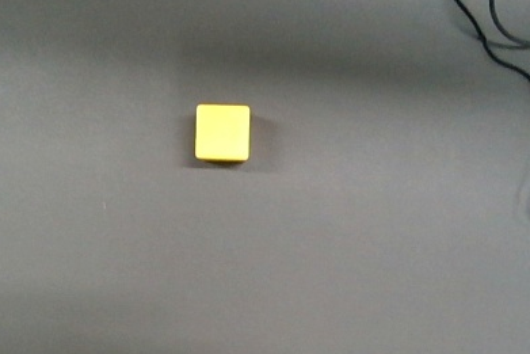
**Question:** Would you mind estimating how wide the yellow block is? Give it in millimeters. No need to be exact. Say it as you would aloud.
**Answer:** Fifty millimetres.

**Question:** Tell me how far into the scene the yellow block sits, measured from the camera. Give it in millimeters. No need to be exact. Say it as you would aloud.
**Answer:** Four hundred ninety-six millimetres.

